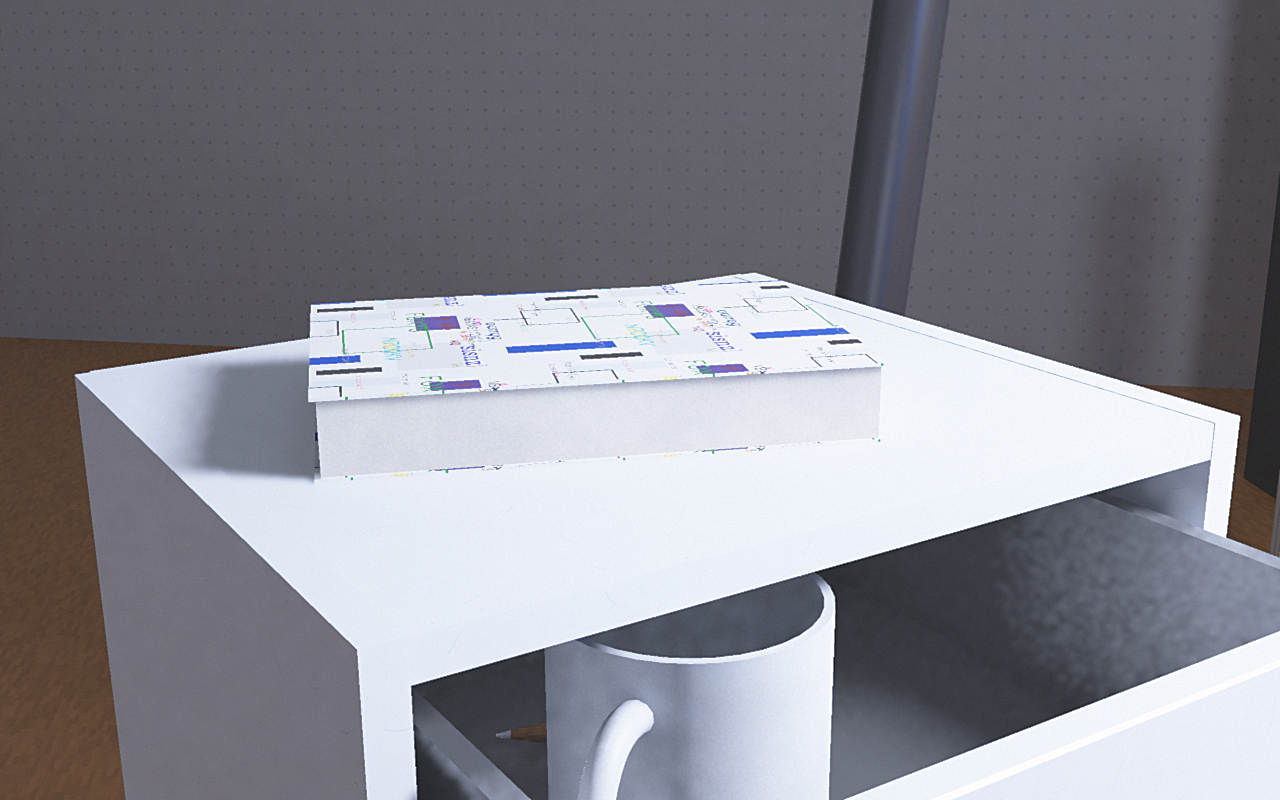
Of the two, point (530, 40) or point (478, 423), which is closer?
point (478, 423)

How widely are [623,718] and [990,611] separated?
0.243 m

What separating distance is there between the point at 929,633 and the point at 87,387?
345mm

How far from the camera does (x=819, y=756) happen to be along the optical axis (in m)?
0.438

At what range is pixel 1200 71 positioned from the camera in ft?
13.296

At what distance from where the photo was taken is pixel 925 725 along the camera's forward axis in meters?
0.553

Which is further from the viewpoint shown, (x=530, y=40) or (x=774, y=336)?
(x=530, y=40)

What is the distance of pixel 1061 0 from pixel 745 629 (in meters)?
3.909

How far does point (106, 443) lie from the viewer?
0.548 m

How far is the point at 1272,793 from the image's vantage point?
1.281 ft

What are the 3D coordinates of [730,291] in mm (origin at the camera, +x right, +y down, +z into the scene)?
(35, -42, 586)

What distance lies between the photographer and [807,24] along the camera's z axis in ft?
13.757

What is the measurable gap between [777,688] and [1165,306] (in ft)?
13.473

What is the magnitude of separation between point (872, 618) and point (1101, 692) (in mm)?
112

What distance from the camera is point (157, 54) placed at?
178.93 inches

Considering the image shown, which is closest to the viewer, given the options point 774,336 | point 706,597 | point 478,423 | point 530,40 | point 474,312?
point 706,597

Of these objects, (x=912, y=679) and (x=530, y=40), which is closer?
(x=912, y=679)

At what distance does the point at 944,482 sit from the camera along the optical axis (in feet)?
1.507

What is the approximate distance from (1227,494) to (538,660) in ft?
0.870

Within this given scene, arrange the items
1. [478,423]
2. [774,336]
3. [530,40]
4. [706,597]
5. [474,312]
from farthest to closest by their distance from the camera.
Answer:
[530,40], [474,312], [774,336], [478,423], [706,597]

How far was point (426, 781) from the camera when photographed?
1.276 feet

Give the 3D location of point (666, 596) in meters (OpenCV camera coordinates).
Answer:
(0.007, 0.052, 0.401)

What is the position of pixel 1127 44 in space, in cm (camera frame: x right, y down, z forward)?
(130.7, -95.3, 406.5)
